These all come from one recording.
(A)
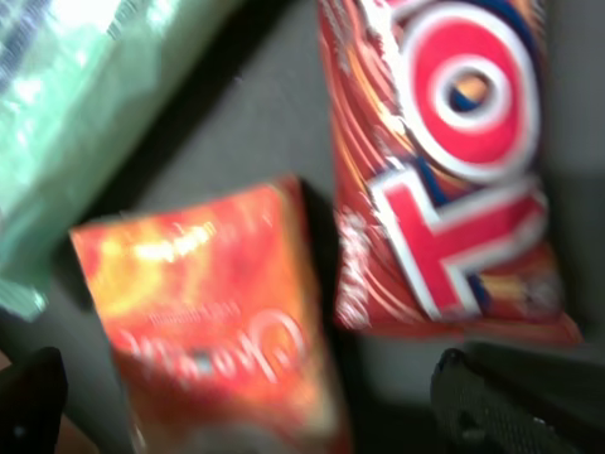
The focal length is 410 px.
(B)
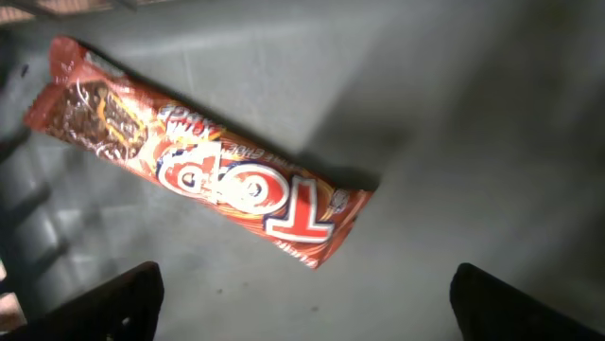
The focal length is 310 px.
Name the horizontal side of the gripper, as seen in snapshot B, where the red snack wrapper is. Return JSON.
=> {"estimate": "left"}
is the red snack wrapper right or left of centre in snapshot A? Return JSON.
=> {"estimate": "left"}
